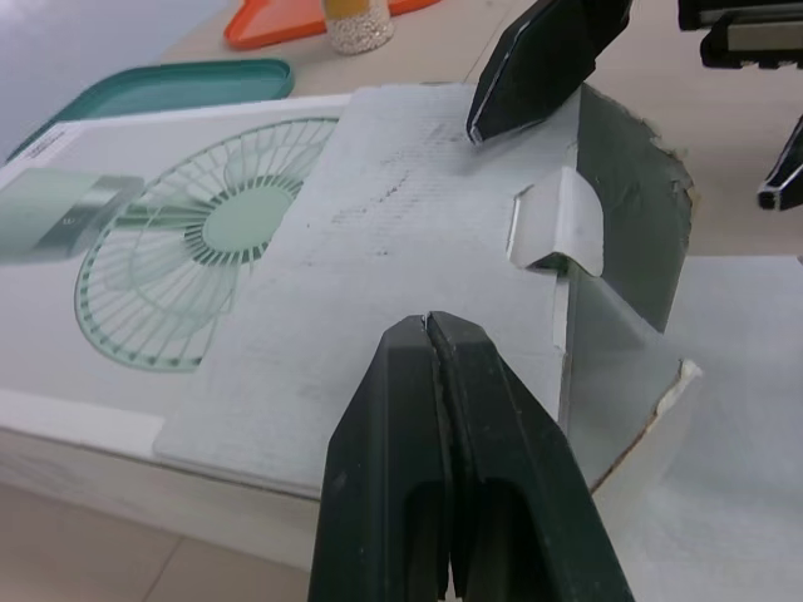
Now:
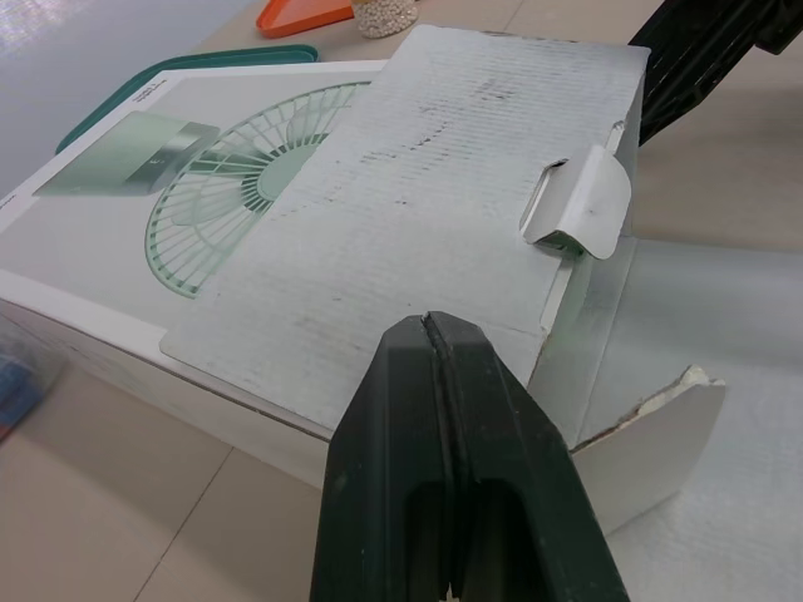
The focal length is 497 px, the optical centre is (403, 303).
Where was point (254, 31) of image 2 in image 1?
[222, 42]
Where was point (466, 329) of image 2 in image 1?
on the gripper
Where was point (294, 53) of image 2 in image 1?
[265, 67]
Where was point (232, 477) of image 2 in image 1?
[175, 562]
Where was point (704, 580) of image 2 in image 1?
out of view
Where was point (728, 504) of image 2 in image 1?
out of view
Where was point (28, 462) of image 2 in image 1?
out of view
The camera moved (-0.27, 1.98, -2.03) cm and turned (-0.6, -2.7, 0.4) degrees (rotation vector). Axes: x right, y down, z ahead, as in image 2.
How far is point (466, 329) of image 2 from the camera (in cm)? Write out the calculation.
Match in image 1: it moves with the camera, so can't triangulate
Depth ≈ 9.5 cm
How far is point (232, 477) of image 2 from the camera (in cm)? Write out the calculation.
Match in image 1: (175, 562)
Lens distortion: small
Corrected for the turn = (175, 562) rotated by (0.6, 2.7, -0.4) degrees = (206, 552)
Parallax in y = 552 - 477 = 75 px
Pixels from centre = 552 - 303 = 249 px
Depth = (focal length · move down - pixels from centre · move ahead) / parallax = (497 · 1.98 - 249 · (-2.03)) / 75 = (984.06 - (-505.47)) / 75 = 1489.53 / 75 = 19.9 cm
